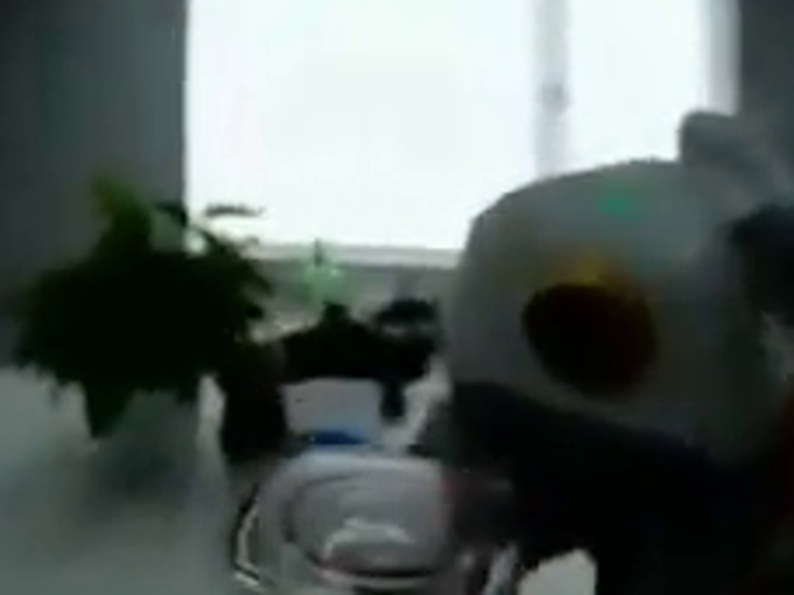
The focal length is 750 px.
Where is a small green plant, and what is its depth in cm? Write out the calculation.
Pixel: (155, 309)
Edge pixels: (83, 257), (229, 365)
Apparent size = sqrt((229 - 83)^2 + (365 - 257)^2) = 182 px
Real size: about 23.6 cm
Distance from the camera = focal length * real size / apparent size = 750 * 23.6 / 182 = 97.3 cm
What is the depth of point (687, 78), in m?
1.912
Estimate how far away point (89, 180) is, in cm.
235.4
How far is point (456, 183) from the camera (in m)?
2.177
